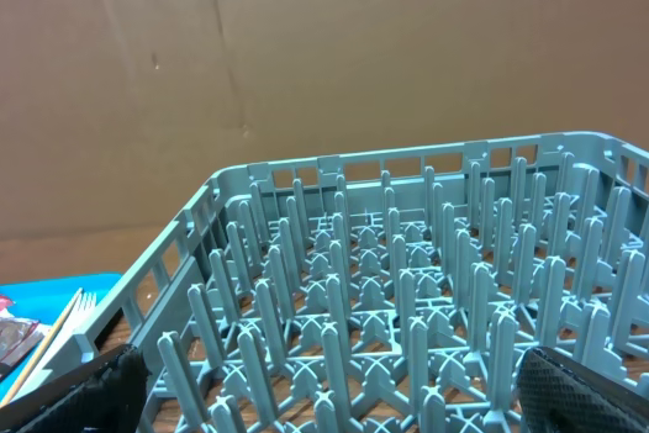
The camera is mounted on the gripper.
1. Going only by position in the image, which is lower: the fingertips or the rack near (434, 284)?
the fingertips
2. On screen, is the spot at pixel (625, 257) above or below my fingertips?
above
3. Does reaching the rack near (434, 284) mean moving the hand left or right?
right
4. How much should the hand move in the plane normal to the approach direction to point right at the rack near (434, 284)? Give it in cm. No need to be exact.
right 10 cm, down 15 cm
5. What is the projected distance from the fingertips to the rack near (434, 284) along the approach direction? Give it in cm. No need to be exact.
26 cm
